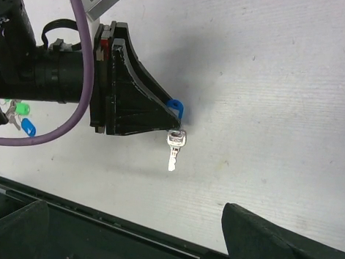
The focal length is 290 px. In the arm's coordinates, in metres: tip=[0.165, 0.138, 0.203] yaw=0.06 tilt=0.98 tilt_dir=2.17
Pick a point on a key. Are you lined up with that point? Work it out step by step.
Key: at (173, 152)
Spot straight below the gripper: (252, 177)
Offset right in the image: about -0.100 m
Offset up in the image: about 0.026 m
Image right, in the arm's axes = (cos(yaw), sin(yaw)) = (cos(0.06), sin(0.06)) = (0.998, 0.060)
Image up, in the arm's axes = (-sin(yaw), cos(yaw)) = (-0.060, 0.998)
Move = offset right * image right + offset up * image up = -0.100 * (0.998, 0.060) + 0.026 * (-0.060, 0.998) = (-0.101, 0.020) m
Goal = tip + move = (0.165, 0.138) + (-0.101, 0.020) = (0.064, 0.158) m
Distance to move = sqrt((-0.101)^2 + 0.020^2) = 0.103 m
Lined up (within 0.02 m)? 0.103 >= 0.02, so no
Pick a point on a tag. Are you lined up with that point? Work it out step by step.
Tag: at (176, 108)
Spot straight below the gripper: (252, 177)
Offset right in the image: about -0.086 m
Offset up in the image: about 0.078 m
Image right, in the arm's axes = (cos(yaw), sin(yaw)) = (cos(0.06), sin(0.06)) = (0.998, 0.060)
Image up, in the arm's axes = (-sin(yaw), cos(yaw)) = (-0.060, 0.998)
Move = offset right * image right + offset up * image up = -0.086 * (0.998, 0.060) + 0.078 * (-0.060, 0.998) = (-0.091, 0.073) m
Goal = tip + move = (0.165, 0.138) + (-0.091, 0.073) = (0.074, 0.211) m
Distance to move = sqrt((-0.091)^2 + 0.073^2) = 0.117 m
Lined up (within 0.02 m)? 0.117 >= 0.02, so no
